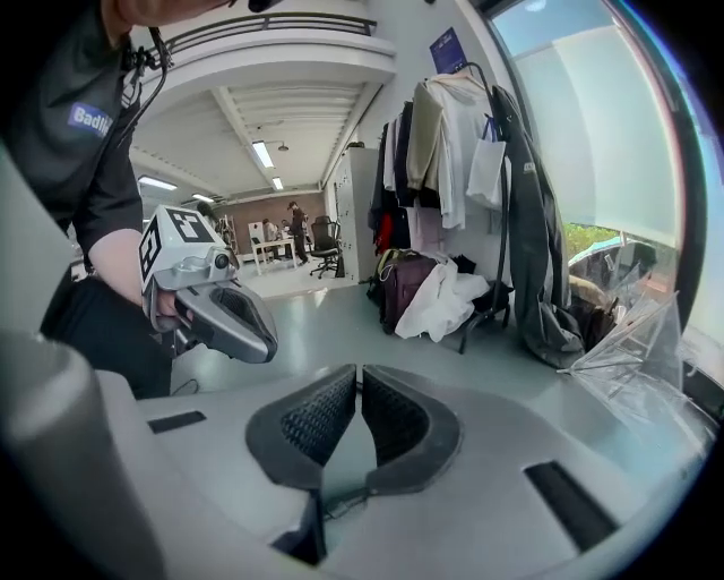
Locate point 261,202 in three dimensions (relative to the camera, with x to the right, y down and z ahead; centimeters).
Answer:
(-315.5, -271.4, 491.2)

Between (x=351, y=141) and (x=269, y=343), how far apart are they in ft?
12.99

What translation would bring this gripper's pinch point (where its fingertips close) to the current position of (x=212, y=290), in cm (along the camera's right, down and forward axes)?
(-14.3, -4.7, 3.9)

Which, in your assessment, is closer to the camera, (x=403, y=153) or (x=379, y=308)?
(x=403, y=153)

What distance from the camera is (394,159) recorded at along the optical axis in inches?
38.01

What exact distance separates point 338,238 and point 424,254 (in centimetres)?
295.2

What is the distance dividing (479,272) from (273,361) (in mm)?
1368

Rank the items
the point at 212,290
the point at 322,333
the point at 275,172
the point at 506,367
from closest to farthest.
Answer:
the point at 212,290 < the point at 506,367 < the point at 322,333 < the point at 275,172

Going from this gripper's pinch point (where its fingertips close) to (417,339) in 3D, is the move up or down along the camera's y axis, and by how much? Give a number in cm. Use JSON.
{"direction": "down", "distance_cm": 24.2}

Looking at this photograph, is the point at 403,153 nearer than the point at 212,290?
No

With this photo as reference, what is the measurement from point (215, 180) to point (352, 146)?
4.81m

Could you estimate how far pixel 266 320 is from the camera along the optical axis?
16.6 centimetres

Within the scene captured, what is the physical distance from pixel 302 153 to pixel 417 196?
4179mm

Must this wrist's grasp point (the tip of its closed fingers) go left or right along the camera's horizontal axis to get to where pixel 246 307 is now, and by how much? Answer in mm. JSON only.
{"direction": "left", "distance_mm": 117}

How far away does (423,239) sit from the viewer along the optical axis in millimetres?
1106

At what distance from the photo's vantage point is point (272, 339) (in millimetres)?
146

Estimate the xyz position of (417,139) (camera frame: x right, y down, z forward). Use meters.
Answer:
(0.291, -0.696, 0.655)

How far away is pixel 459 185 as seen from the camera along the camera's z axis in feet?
2.14

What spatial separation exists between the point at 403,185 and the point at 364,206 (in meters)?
1.19

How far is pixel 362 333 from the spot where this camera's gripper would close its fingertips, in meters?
0.89

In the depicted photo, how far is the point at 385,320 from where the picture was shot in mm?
1034

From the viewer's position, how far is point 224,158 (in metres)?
2.83

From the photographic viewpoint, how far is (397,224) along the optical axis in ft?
4.90

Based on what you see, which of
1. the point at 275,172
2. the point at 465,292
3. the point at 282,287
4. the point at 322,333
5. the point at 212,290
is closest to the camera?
the point at 212,290

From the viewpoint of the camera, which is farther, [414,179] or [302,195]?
[302,195]

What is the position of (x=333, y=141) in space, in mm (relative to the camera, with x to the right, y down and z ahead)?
(-550, -3240, 3187)

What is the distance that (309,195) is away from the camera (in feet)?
16.97
